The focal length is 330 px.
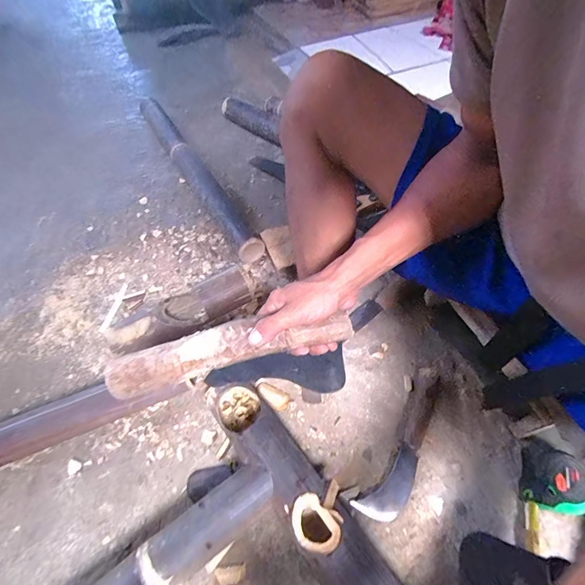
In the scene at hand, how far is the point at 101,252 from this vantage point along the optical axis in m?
0.78

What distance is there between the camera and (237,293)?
0.65 meters

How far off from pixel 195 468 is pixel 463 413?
43.2 centimetres

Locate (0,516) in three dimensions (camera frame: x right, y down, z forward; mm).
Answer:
(-419, 322, 475)

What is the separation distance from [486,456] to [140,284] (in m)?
0.71

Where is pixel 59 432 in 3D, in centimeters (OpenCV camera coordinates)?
(-34.7, 20.7, 49.2)

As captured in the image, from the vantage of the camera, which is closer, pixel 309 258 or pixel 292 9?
pixel 309 258

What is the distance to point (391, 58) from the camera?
1336mm

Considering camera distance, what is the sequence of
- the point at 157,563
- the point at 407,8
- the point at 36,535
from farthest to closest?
the point at 407,8 > the point at 36,535 > the point at 157,563

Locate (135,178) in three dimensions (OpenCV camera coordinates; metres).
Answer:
(-0.440, -0.320, 0.928)

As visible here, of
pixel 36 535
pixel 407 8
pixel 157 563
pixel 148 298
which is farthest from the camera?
pixel 407 8

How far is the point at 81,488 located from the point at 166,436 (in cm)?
13.3

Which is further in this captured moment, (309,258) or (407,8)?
(407,8)

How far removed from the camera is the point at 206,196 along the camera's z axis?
0.81 meters

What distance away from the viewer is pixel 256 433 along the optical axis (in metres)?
0.47

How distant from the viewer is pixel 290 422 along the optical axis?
1.780 feet

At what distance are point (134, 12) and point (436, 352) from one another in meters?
2.00

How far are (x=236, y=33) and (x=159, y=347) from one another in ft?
6.41

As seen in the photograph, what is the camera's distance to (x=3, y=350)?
0.63 metres

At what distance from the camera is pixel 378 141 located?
0.56 m

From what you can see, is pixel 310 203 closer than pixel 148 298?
Yes

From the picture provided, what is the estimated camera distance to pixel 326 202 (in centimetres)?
47.0

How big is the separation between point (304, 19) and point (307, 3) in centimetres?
9.2
